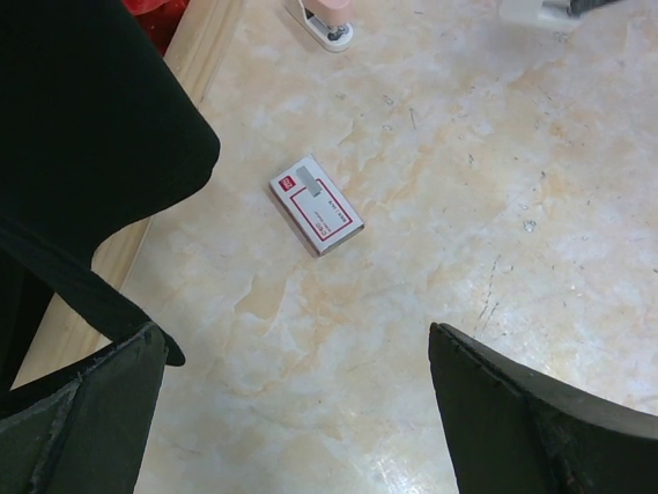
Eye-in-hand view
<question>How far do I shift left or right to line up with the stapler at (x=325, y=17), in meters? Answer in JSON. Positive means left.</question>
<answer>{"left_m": -0.021}</answer>
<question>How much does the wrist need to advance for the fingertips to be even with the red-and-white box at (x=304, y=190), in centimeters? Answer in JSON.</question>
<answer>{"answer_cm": 18.1}</answer>
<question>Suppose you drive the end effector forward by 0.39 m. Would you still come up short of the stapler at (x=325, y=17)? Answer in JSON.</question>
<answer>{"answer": false}</answer>
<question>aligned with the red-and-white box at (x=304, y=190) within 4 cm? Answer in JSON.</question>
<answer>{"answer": false}</answer>
